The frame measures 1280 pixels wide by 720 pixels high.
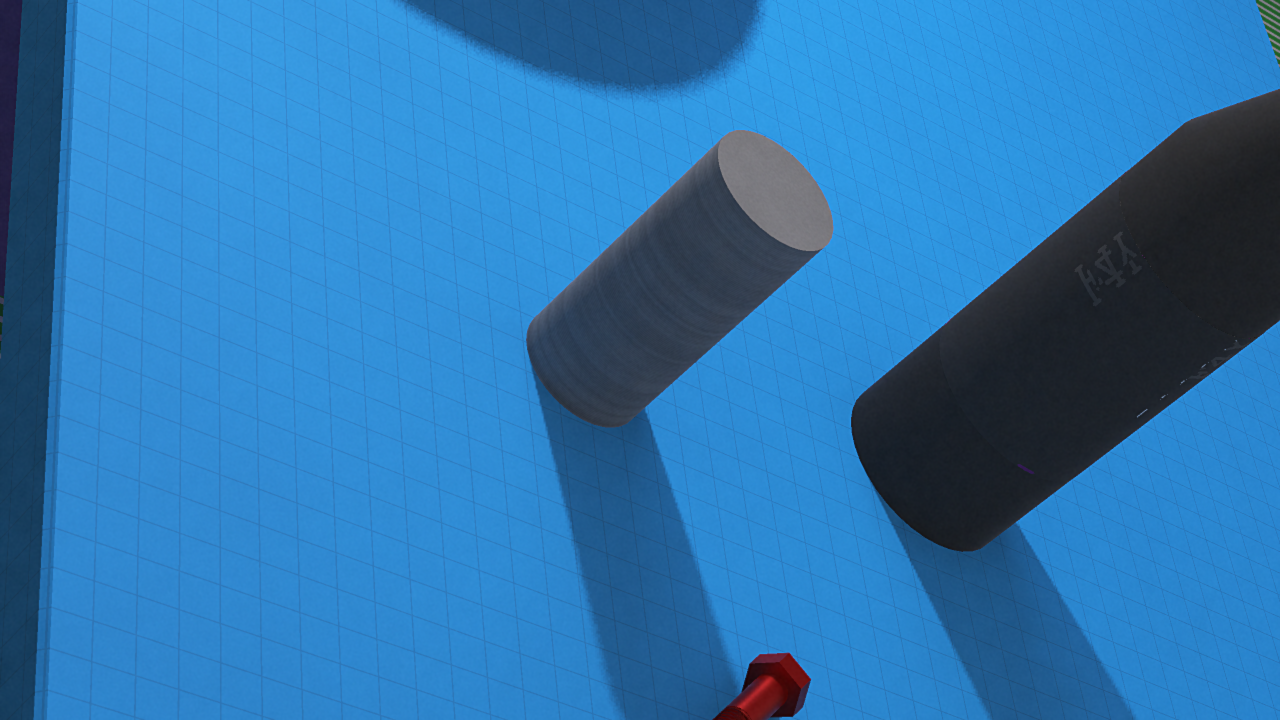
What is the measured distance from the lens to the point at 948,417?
819mm

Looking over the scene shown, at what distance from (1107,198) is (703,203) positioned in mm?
135

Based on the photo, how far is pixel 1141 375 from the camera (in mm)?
790

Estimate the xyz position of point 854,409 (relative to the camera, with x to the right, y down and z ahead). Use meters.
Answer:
(0.065, 0.015, 0.853)

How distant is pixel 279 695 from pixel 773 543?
0.20 m

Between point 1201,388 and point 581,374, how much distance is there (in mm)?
335

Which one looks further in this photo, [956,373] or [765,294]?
[956,373]

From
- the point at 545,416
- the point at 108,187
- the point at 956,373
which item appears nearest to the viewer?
the point at 108,187

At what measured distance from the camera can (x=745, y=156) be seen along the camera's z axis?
732 millimetres

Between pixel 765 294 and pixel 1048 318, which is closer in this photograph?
pixel 765 294

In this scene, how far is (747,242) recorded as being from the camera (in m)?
0.72

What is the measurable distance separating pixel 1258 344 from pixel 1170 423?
9.9cm

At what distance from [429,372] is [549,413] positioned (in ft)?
0.13

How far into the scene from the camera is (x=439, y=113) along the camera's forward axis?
2.646ft

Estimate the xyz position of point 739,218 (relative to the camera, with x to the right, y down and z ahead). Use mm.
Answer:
(25, -36, 718)

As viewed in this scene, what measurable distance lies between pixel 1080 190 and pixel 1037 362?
0.838 feet

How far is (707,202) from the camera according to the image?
72.3cm

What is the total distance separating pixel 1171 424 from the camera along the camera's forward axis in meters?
0.98

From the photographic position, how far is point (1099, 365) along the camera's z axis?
31.12 inches

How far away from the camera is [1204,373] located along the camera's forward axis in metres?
0.80

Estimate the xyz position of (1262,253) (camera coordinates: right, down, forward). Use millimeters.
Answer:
(169, -29, 760)

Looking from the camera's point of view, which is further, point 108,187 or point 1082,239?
point 1082,239

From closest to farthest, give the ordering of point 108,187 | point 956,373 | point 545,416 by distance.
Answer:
point 108,187 < point 545,416 < point 956,373
